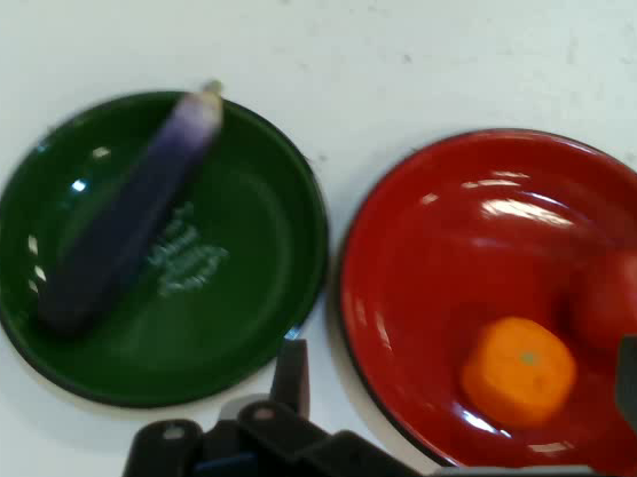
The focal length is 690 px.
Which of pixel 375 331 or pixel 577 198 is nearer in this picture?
pixel 375 331

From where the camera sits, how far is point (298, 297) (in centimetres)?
44.8

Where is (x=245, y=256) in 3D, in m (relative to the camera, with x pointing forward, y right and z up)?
(0.480, -0.050, -0.013)

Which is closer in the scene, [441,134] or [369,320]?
[369,320]

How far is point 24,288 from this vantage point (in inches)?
18.06

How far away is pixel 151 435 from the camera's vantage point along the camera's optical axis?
0.12m

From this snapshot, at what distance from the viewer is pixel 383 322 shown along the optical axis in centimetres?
45.8

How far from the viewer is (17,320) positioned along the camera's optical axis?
0.44m

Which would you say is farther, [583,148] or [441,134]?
[441,134]

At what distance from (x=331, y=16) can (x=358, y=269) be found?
0.741 feet

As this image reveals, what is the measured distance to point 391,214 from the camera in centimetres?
47.2

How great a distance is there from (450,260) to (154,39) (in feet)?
0.94

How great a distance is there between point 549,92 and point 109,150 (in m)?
0.33

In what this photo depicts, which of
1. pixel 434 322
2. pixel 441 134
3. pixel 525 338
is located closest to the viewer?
pixel 525 338

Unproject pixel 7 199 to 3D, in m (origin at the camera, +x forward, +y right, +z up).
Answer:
(0.466, -0.205, 0.026)

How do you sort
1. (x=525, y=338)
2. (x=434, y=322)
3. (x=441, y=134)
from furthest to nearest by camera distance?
1. (x=441, y=134)
2. (x=434, y=322)
3. (x=525, y=338)

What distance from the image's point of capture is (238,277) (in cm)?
47.4

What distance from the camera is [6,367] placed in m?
0.46

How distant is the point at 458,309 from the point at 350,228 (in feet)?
0.30

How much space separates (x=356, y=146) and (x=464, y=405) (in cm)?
20.1

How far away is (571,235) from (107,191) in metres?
0.33

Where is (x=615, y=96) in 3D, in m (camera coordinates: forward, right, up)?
(0.528, 0.227, 0.109)

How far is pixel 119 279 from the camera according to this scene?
0.44 metres
